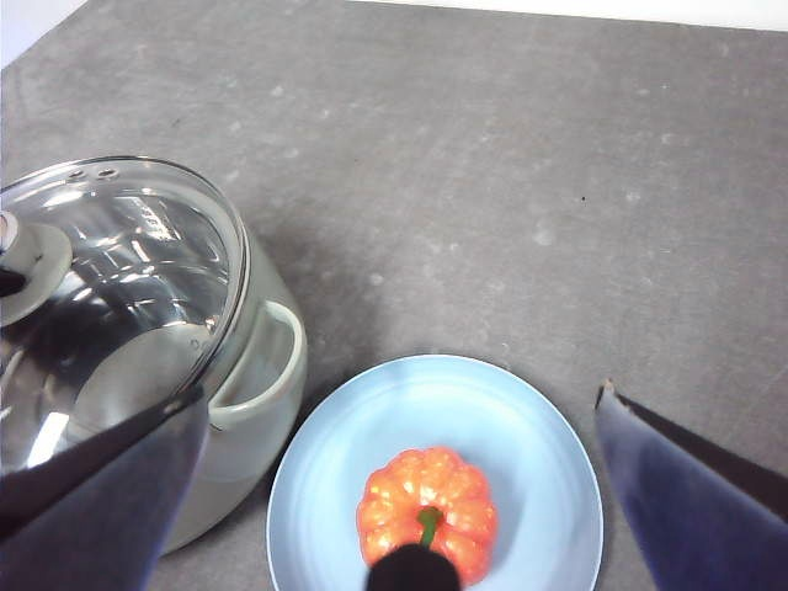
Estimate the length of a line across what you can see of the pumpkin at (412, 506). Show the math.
True size: about 7.5 cm
Opposite edges: (362, 496), (497, 525)
Apparent size = sqrt((497 - 362)^2 + (525 - 496)^2) = 138 px
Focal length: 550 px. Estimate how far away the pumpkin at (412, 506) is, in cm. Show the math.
Depth = focal length * true size / apparent size = 550 * 7.5 / 138 = 29.9 cm
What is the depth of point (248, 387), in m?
0.30
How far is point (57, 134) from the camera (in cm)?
65.4
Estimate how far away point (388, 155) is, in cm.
55.5
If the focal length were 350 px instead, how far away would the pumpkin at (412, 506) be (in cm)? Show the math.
Depth = focal length * true size / apparent size = 350 * 7.5 / 138 = 19.0 cm
